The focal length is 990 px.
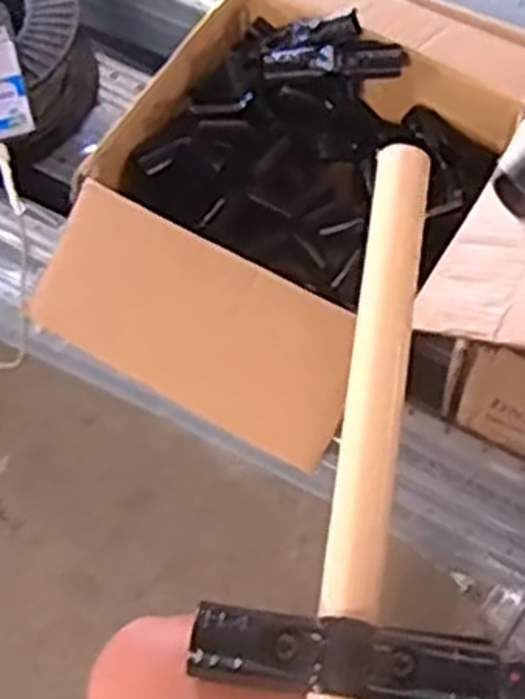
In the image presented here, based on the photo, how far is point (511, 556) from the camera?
0.797 metres

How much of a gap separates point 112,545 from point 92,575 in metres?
0.032

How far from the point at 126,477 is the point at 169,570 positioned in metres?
0.099

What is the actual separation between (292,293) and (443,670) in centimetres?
46.2

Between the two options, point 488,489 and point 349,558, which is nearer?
point 349,558

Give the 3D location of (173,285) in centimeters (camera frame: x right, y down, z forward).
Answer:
(-7.5, -5.5, 85.3)

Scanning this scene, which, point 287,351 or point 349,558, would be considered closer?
point 349,558

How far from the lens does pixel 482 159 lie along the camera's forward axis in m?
0.971

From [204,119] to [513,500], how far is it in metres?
0.441

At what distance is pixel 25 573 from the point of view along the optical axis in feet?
3.051

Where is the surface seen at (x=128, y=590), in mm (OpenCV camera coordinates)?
(-122, 222, 924)

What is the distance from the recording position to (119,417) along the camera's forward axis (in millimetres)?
982

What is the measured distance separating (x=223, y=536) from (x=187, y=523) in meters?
0.036

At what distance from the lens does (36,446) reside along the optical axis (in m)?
0.981

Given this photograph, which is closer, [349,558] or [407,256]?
[349,558]

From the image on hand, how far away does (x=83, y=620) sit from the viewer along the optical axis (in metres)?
0.912

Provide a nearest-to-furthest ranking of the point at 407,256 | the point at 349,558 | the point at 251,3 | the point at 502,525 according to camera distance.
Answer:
1. the point at 349,558
2. the point at 407,256
3. the point at 502,525
4. the point at 251,3

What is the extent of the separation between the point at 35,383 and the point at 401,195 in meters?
0.593

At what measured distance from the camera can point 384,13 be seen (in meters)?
0.994

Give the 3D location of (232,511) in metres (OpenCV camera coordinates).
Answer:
(-0.027, 0.157, 0.962)

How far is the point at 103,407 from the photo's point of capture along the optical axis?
98.5 cm

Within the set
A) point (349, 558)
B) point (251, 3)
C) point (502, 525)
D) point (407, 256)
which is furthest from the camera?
point (251, 3)

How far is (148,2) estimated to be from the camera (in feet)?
3.549
